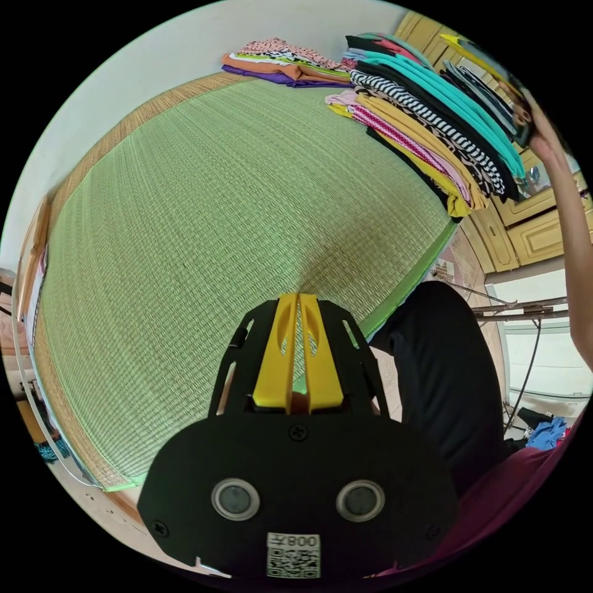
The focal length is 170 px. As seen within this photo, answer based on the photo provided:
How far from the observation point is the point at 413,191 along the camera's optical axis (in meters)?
0.301

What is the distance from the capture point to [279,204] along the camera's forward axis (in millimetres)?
238

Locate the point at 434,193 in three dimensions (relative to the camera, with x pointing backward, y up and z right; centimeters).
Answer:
(-32.0, 28.2, 35.8)

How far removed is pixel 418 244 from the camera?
0.259 m

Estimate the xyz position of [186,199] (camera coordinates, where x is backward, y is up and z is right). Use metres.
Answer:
(-0.217, 0.164, -0.180)

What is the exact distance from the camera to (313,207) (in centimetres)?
24.4

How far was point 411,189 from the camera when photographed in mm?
301

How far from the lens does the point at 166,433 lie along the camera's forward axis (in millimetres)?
161

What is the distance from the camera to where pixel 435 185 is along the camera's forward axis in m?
0.309

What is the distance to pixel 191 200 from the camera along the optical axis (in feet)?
0.715

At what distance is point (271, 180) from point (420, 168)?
405 millimetres

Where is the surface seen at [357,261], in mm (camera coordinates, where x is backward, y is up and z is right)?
(-240, 58, 87)

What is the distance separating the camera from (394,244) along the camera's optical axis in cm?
25.5
